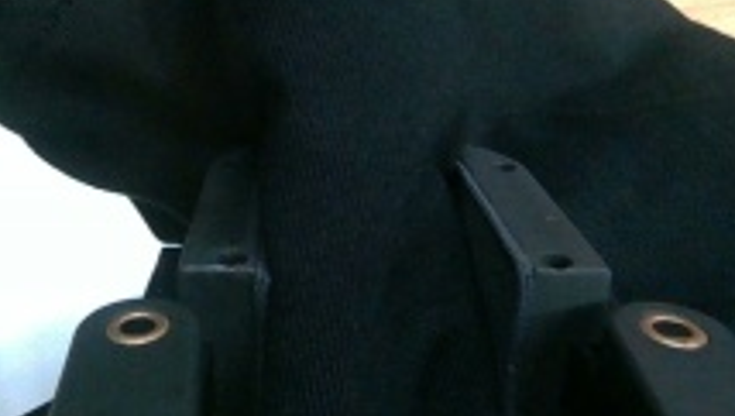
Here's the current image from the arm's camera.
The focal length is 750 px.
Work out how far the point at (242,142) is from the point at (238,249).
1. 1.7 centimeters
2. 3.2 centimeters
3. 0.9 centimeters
2.
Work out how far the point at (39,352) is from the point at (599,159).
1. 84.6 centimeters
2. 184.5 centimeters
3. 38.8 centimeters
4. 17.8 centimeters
4.
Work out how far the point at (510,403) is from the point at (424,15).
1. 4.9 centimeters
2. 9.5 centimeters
1.
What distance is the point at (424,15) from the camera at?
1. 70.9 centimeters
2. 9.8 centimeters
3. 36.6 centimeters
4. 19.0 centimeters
2.
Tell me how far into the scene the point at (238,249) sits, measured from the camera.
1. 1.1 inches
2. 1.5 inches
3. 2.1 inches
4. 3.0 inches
4.
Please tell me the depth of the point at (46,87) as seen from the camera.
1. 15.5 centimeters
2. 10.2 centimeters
2.
